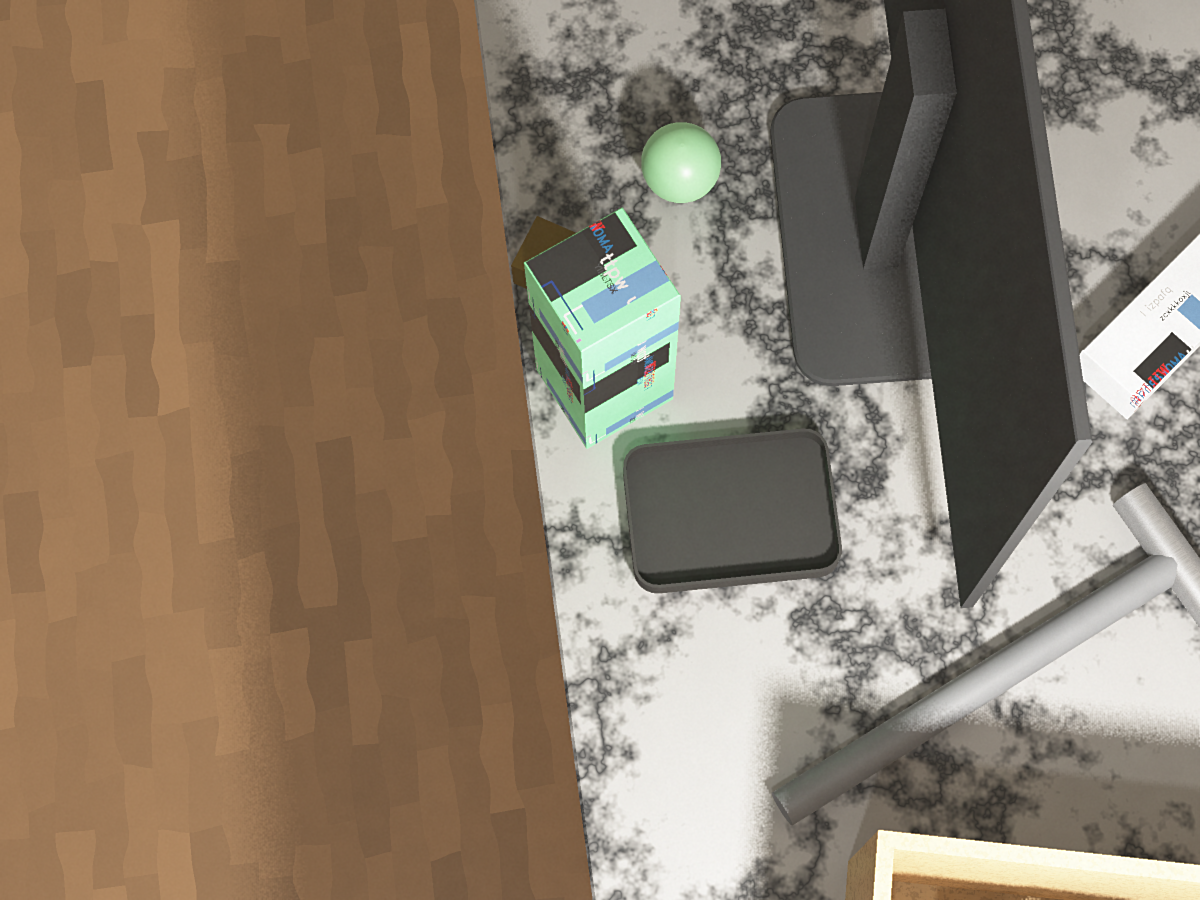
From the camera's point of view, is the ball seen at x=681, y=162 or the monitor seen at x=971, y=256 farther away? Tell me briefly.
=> I think the ball.
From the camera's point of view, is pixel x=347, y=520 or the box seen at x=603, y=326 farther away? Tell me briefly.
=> I think pixel x=347, y=520.
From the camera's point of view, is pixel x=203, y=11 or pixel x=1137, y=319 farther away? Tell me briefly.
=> I think pixel x=203, y=11.
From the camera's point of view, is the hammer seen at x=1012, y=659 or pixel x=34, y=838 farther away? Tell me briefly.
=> I think pixel x=34, y=838.
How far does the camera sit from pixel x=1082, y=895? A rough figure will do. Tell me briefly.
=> 1.3 metres, roughly.
